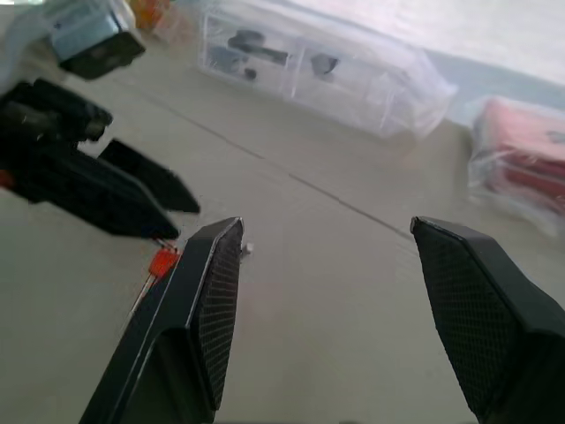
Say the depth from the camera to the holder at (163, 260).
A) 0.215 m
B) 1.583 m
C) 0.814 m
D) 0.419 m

A

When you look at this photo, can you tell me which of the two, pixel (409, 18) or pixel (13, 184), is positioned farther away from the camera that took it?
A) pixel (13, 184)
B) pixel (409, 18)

B

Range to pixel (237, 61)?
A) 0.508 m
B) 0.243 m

A

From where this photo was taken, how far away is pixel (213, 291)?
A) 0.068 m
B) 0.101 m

A

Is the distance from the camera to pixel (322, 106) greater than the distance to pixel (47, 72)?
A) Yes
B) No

A

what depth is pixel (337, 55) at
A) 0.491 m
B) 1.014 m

A

